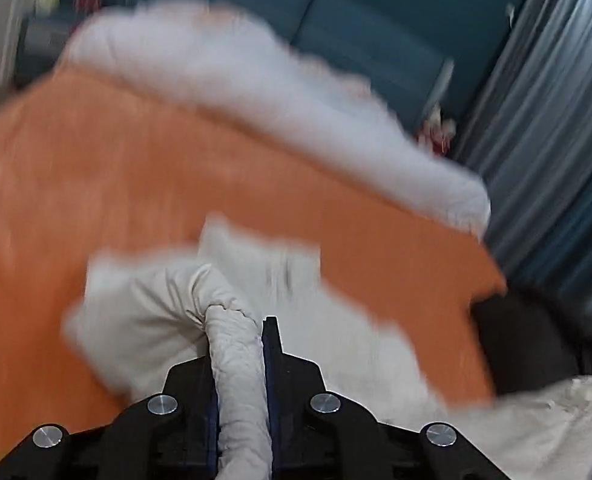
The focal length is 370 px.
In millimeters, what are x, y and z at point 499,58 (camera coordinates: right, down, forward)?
(1433, -1215, 2074)

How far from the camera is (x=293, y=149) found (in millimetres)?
1173

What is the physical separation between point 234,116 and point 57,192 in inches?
26.16

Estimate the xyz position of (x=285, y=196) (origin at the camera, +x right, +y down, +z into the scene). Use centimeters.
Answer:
(-2.6, -11.0, 95.2)

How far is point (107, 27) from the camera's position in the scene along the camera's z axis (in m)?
0.95

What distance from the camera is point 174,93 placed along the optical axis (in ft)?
3.41

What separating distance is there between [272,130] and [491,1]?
203.2 cm

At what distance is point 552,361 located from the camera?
73.2cm

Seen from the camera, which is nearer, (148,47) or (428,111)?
(148,47)

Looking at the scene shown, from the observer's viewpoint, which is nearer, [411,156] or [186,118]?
[186,118]

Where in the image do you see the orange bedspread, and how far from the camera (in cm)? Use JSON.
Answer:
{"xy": [3, 226], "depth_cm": 44.5}

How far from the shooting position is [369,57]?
190.6cm

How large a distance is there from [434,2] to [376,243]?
5.930 ft

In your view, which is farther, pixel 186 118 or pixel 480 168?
pixel 480 168

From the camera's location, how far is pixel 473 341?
881 mm

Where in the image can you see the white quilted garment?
(154,316)

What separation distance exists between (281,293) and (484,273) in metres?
1.05

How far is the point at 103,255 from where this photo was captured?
519 mm

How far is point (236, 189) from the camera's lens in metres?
0.87
